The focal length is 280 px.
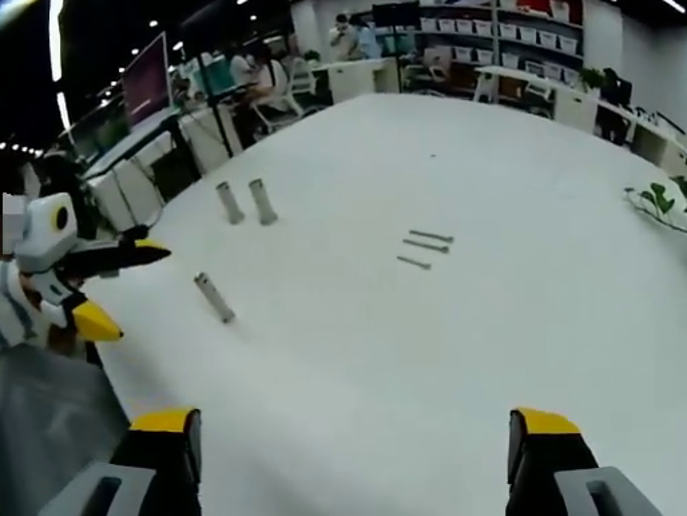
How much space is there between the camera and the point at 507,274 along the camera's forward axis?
0.844 ft

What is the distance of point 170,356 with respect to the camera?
0.807 feet

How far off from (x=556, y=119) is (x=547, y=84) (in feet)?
1.441

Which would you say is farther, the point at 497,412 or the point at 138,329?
the point at 138,329

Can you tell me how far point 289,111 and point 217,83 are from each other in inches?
29.04

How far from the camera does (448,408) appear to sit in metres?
0.176

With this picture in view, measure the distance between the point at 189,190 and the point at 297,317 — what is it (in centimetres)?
49.0

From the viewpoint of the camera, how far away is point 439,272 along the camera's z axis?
0.902 feet

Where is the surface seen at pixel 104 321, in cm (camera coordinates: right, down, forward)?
(-17.8, 4.1, 15.0)

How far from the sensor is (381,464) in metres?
0.154

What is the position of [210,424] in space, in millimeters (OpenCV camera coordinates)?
(-114, 137, 189)

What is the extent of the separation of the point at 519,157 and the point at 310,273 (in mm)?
469

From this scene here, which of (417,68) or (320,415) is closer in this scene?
(320,415)

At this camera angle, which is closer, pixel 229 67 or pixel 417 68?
pixel 229 67

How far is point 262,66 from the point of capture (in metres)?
1.753

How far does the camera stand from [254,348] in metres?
0.241

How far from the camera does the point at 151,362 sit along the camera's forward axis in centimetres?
24.1

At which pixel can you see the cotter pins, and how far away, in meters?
(425, 245), 0.306 meters
